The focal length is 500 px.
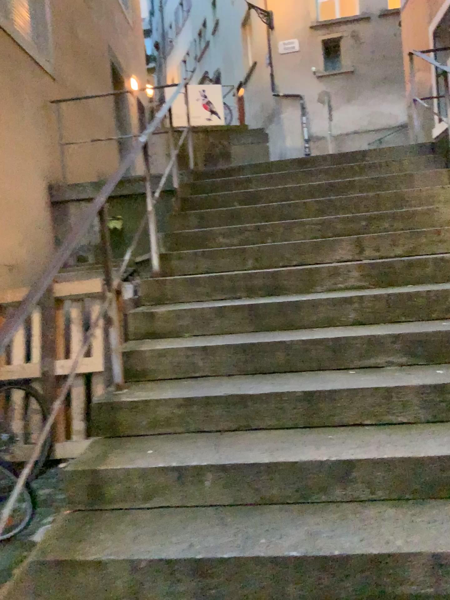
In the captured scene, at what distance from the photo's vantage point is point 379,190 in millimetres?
4043

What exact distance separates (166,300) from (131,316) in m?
0.25

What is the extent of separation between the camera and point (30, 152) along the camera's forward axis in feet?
15.8

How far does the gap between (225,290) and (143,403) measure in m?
1.03

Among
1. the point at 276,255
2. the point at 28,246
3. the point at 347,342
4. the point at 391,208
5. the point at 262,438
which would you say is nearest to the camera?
the point at 262,438

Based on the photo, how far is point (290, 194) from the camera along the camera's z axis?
4.13m

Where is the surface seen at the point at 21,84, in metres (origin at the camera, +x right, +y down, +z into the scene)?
(-1.89, -1.95, 4.64)

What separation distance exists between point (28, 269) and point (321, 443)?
334 cm

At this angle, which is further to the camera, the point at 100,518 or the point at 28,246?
the point at 28,246

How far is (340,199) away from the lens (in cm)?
397

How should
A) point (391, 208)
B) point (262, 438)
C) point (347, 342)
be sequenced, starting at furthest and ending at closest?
point (391, 208) > point (347, 342) > point (262, 438)

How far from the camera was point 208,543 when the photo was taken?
1580 millimetres

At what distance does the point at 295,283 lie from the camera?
9.75ft

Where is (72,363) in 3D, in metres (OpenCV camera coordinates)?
(-1.00, 0.46, 3.29)

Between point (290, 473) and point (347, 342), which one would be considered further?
point (347, 342)

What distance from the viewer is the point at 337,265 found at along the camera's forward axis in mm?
3090

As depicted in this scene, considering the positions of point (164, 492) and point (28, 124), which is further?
point (28, 124)

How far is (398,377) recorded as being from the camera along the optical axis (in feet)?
7.10

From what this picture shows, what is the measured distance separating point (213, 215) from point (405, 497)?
2657 millimetres

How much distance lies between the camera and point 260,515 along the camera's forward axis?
1.73 m

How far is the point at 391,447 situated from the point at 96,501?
1121 mm

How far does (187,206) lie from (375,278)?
6.15 feet

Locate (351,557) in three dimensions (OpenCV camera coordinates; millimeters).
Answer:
(386, 800, 1503)
